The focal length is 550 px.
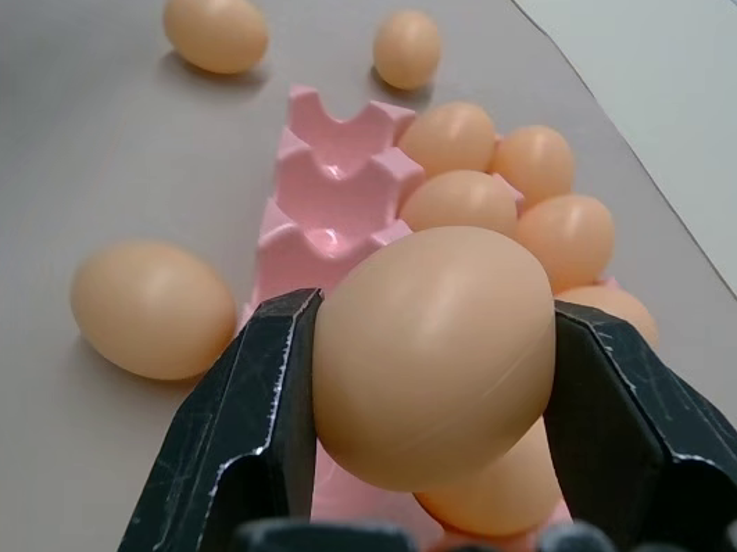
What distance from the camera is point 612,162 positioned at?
1.081 ft

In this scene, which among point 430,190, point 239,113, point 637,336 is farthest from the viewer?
point 239,113

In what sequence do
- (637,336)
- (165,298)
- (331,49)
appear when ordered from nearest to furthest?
(637,336), (165,298), (331,49)

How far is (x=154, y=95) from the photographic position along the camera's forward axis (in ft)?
0.84

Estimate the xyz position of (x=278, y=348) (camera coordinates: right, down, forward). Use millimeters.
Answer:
(-12, 10, 77)

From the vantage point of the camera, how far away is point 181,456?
62 mm

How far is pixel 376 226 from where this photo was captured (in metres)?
0.21

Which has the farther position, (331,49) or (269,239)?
(331,49)

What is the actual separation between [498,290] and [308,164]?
0.14 metres

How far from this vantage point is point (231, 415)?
0.212 ft

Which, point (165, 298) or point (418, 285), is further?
point (165, 298)

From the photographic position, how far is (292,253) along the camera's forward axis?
18.0 cm

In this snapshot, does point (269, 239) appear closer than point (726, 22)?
Yes

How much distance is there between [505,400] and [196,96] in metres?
0.23

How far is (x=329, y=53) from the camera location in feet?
1.05

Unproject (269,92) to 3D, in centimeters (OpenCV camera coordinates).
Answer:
(-5.0, -9.3, 28.1)

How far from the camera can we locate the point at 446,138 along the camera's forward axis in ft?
0.75

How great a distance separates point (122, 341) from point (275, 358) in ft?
0.31

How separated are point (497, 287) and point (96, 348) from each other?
0.396ft

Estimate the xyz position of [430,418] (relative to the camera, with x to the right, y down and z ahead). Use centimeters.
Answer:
(0.9, 2.0, 7.8)

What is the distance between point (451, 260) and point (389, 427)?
0.03 metres

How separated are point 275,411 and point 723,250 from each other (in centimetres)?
32.0

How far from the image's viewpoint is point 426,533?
0.13 metres
